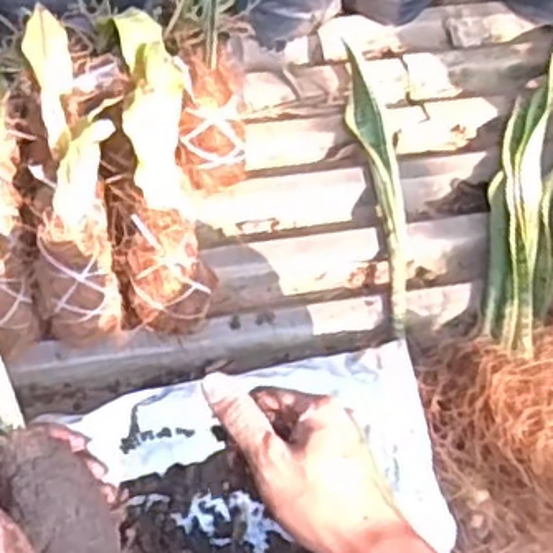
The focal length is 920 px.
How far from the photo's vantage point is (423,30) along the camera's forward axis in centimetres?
113.7

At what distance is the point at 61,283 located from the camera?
2.725 ft

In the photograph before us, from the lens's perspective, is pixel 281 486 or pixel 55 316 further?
pixel 55 316

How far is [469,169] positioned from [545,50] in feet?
0.74

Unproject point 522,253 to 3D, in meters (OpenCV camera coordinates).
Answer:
(0.247, -0.024, 0.938)

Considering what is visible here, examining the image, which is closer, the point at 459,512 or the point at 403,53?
the point at 459,512

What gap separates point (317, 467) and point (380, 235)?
0.49m

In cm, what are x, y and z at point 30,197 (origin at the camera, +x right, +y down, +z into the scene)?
(-23.8, -7.7, 88.4)

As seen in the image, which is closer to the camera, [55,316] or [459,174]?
[55,316]

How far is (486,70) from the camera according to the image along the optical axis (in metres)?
1.12

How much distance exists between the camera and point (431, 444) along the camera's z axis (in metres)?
0.80

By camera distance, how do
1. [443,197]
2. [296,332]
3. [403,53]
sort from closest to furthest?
[296,332] → [443,197] → [403,53]

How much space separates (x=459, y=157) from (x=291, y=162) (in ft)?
0.62

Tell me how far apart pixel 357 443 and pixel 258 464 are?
2.18 inches

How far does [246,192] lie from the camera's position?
0.98 meters

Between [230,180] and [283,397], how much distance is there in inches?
18.42

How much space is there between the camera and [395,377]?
2.748 ft

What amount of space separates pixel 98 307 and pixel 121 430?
0.392 feet

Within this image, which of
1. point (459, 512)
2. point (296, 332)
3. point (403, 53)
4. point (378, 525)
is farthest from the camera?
point (403, 53)

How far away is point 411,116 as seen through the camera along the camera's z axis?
1060mm

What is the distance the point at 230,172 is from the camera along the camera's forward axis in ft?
3.18

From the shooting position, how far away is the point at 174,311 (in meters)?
0.85

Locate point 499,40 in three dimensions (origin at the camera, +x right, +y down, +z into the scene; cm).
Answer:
(28.1, -29.8, 115.9)
